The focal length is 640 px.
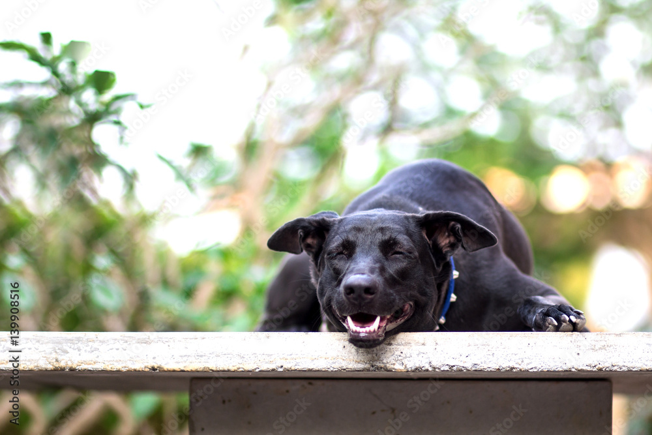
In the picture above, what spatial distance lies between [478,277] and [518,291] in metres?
0.19

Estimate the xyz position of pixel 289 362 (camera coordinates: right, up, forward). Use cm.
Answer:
(-13, -50, 221)

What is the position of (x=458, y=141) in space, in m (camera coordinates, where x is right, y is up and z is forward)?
(2.41, 1.38, 11.61)

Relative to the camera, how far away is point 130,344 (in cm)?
226

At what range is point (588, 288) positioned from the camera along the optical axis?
42.0 ft

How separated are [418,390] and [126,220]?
2.81 metres

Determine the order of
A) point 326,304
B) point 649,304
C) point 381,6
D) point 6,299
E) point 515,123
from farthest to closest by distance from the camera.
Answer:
point 515,123 → point 649,304 → point 381,6 → point 6,299 → point 326,304

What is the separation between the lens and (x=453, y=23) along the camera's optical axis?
24.2 ft

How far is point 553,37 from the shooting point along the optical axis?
9.52 metres

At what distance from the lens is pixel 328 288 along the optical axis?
2.60 m

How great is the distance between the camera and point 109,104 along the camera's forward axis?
3.72m

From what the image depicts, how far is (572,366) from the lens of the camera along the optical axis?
6.98 ft

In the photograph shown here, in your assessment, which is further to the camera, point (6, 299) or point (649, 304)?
point (649, 304)

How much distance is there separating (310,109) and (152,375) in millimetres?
4515

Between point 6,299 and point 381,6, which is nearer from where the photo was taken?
point 6,299

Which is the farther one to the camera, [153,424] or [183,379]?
[153,424]

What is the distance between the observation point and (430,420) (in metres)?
2.69

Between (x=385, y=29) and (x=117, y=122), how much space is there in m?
3.83

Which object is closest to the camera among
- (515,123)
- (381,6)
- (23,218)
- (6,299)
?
(6,299)

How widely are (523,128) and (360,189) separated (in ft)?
16.3

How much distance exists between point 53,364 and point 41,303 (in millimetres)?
2233

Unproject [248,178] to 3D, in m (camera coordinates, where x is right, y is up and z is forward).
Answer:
(-0.73, 0.37, 6.02)

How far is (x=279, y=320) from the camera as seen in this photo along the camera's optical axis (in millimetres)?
3564
